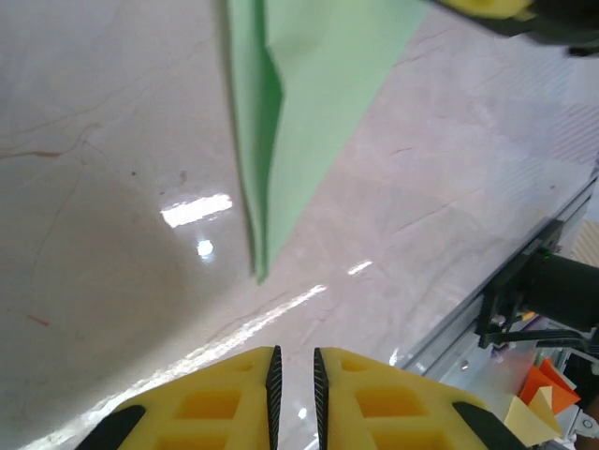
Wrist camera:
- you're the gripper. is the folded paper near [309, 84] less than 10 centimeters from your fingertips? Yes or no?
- Yes.
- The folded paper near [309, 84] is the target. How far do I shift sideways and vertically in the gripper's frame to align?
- 0.4 centimeters right, 6.2 centimeters up.
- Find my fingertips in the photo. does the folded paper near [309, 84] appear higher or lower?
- Higher.
